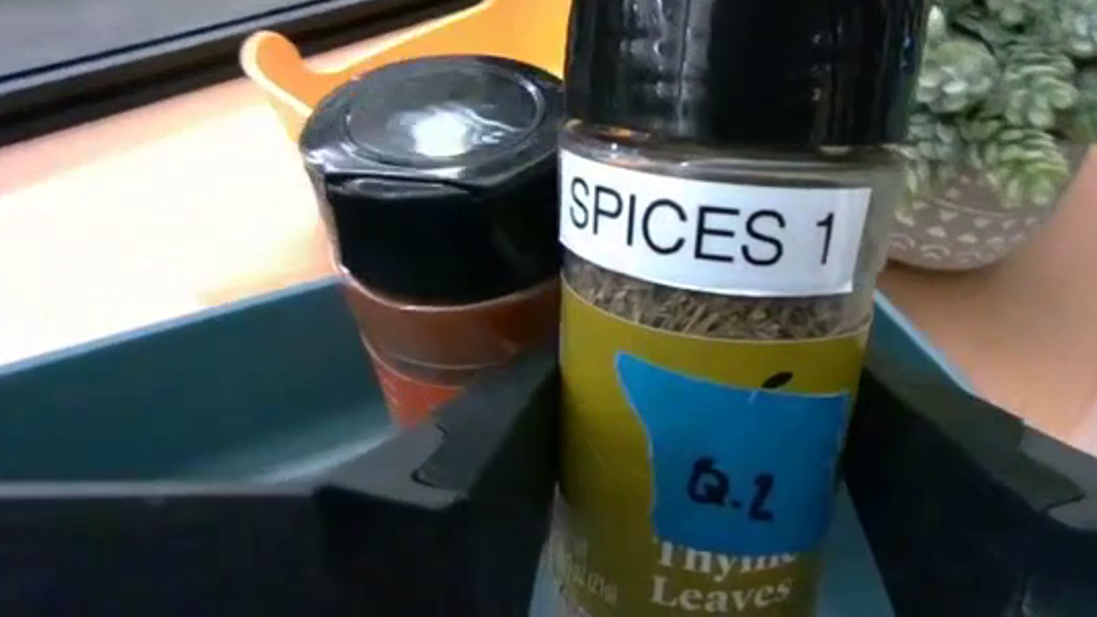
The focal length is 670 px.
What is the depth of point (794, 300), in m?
0.073
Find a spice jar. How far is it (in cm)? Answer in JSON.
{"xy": [747, 42], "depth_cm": 6.7}
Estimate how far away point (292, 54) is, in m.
0.218
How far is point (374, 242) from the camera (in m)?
0.089
